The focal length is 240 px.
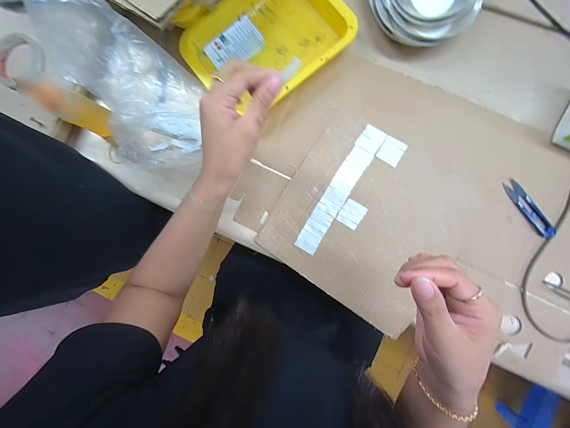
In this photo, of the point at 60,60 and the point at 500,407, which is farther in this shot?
the point at 500,407

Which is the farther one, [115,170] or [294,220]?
[115,170]

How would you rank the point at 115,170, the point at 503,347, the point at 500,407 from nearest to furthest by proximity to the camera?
the point at 503,347 → the point at 115,170 → the point at 500,407

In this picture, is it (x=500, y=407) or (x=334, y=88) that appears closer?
(x=334, y=88)

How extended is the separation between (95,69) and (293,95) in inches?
13.01

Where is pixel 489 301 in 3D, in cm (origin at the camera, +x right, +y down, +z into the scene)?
(16.2, 7.0, 19.1)

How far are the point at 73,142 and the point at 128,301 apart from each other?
1.236ft

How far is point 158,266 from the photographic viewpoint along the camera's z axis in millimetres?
297

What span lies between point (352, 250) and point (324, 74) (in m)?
0.30

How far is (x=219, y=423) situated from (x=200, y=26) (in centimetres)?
53.4

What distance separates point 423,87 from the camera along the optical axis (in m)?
0.40

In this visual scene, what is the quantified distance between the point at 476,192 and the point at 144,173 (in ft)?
1.87

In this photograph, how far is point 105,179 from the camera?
41.0 cm

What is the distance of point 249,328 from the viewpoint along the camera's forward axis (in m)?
0.25

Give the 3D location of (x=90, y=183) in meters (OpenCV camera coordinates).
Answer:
(-0.309, -0.048, 0.383)

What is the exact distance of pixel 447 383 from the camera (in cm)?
20.7

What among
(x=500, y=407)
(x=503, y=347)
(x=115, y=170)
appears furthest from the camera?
(x=500, y=407)

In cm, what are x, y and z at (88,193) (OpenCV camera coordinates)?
(-30.6, -3.1, 37.6)

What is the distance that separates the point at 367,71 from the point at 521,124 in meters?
0.26

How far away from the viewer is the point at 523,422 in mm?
909

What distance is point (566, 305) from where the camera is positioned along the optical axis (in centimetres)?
36.6

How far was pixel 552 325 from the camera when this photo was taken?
0.37 meters

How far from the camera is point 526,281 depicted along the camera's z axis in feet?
1.23
